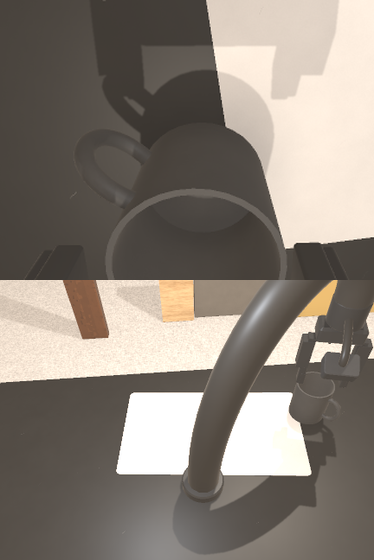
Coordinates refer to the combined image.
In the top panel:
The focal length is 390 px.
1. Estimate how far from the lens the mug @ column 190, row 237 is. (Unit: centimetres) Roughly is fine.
27
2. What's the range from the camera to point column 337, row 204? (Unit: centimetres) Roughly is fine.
27
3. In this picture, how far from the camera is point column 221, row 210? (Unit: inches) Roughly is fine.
11
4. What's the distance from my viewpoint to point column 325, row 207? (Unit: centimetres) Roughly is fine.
27
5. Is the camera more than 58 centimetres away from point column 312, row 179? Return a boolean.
False
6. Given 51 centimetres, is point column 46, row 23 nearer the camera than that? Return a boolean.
True
